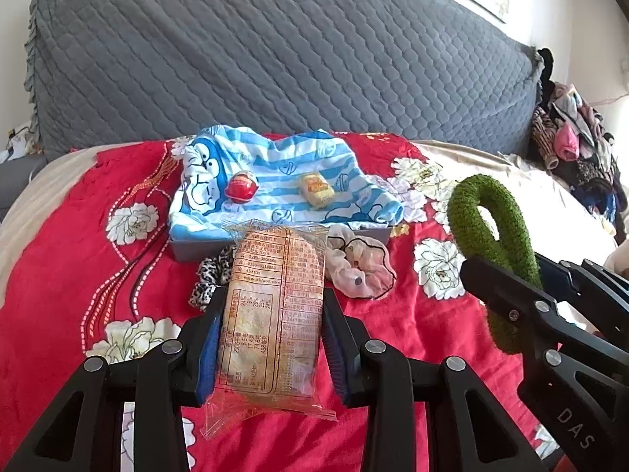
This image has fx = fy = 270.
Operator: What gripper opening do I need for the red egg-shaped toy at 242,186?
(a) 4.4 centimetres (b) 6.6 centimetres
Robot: (a) 4.4 centimetres
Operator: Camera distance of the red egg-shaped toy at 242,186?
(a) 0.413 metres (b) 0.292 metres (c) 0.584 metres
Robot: (a) 0.413 metres
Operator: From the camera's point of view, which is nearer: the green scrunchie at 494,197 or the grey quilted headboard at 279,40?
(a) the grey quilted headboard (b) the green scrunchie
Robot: (b) the green scrunchie
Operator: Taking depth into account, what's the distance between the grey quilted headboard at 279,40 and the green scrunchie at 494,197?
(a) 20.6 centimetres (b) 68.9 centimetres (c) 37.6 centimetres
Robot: (b) 68.9 centimetres
